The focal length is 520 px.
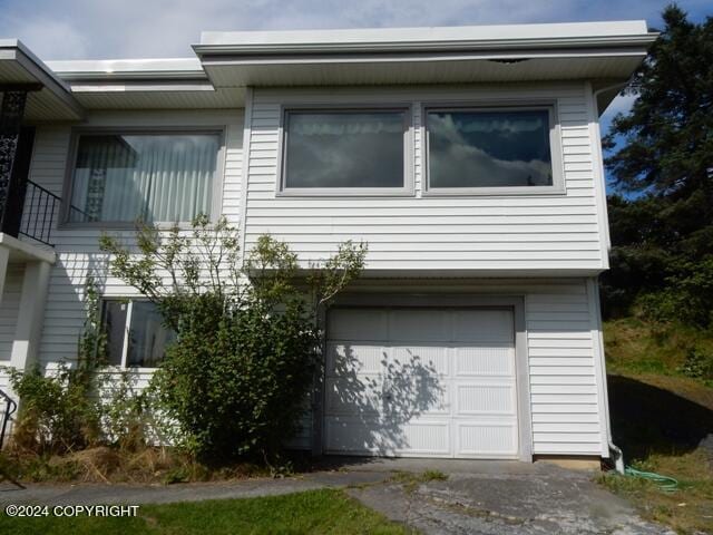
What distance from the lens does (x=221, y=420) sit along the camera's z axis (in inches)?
248

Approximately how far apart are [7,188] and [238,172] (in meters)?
3.35

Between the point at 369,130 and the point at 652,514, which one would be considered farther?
the point at 369,130

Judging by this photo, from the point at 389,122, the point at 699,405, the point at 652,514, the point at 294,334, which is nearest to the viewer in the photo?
the point at 652,514

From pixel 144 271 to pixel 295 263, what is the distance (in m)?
2.28

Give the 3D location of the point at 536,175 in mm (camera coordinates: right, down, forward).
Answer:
(2635, -1346, 7574)

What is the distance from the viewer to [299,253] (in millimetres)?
7387

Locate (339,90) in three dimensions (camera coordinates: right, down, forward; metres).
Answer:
(-0.27, -2.73, 7.99)

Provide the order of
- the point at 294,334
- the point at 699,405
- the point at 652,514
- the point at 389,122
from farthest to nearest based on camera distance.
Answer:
the point at 699,405, the point at 389,122, the point at 294,334, the point at 652,514

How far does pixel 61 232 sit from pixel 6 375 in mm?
2318

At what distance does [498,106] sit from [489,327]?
3.34m

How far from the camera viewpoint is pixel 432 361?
7.81 m

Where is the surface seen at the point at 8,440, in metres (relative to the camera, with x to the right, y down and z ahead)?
(-4.87, 2.42, 7.23)

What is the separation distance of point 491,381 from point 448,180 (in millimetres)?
3060

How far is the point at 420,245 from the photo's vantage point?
729 cm

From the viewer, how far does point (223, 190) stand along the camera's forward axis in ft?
27.6

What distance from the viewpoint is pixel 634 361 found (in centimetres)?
1369

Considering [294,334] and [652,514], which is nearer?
[652,514]

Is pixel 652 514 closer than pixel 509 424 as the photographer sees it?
Yes

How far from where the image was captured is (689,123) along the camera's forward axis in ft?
63.9

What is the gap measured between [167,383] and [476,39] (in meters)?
6.31

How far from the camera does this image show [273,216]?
7.54m

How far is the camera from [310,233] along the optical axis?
7.45m
